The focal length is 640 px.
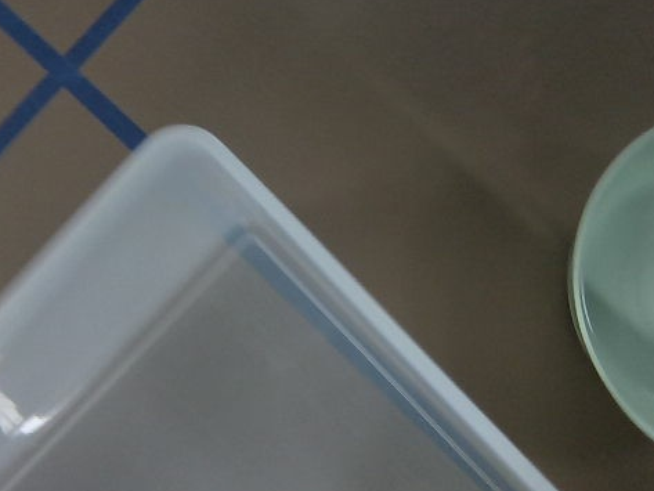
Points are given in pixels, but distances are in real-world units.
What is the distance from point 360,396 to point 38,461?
5.42 inches

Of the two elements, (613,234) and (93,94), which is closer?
(613,234)

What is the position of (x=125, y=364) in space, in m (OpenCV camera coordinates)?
(-0.085, 0.050, 0.270)

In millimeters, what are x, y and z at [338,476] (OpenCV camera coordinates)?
(4, 92, 260)

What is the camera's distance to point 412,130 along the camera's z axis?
10.75 inches

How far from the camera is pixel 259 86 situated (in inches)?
10.98

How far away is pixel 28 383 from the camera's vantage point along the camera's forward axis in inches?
10.69

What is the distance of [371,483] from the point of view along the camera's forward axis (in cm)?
25.9

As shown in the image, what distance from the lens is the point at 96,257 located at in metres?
0.275

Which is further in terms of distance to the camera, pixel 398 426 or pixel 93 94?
pixel 93 94

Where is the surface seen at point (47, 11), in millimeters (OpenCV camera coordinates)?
(-129, -108, 288)

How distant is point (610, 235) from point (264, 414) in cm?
15.6

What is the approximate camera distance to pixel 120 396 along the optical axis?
269 millimetres

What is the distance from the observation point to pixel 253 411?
265mm

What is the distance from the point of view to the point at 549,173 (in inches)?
10.56

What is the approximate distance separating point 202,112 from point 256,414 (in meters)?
0.131

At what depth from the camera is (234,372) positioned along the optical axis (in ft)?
0.874

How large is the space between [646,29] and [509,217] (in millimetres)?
98

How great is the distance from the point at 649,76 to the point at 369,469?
19.7 centimetres

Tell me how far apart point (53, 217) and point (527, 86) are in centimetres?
21.2
